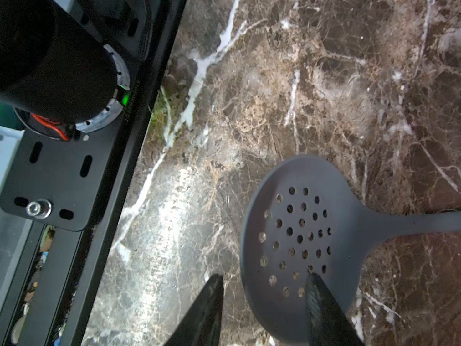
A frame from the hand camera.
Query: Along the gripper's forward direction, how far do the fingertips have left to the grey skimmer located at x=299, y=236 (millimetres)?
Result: Around 43 millimetres to go.
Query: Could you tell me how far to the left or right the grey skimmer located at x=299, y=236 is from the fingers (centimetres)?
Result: That's 2.4 centimetres right.
